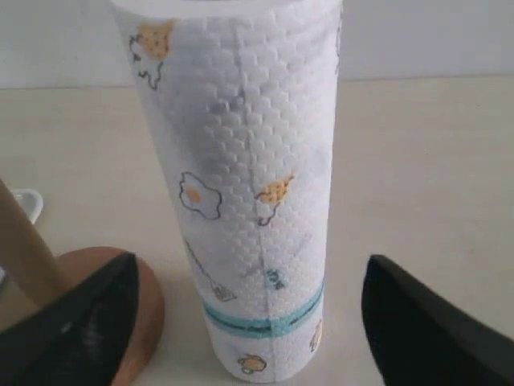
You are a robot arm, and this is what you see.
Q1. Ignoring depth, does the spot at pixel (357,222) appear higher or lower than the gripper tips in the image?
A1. The spot at pixel (357,222) is higher in the image.

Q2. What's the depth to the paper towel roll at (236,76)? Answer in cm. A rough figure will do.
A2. About 12 centimetres.

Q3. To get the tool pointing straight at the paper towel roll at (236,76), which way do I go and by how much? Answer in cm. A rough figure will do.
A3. Slide 1 centimetre to the left and 6 centimetres up.

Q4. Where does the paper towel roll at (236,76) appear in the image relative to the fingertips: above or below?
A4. The paper towel roll at (236,76) appears above the fingertips in the image.

